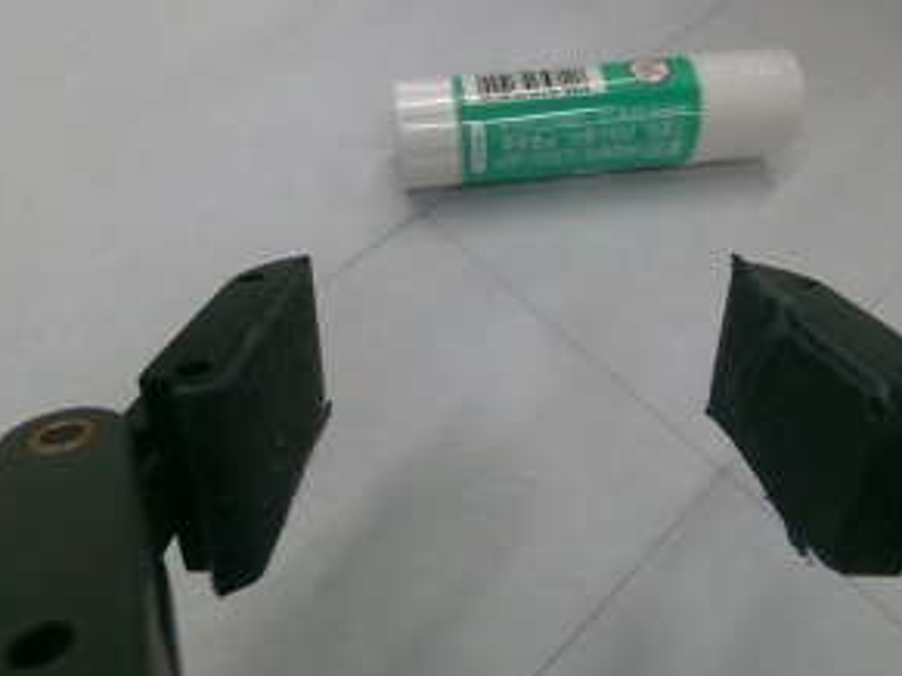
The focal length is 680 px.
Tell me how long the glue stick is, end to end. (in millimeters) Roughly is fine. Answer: 95 millimetres.
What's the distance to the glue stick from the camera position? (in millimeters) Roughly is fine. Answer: 153 millimetres.
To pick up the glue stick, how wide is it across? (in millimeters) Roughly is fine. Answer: 23 millimetres.
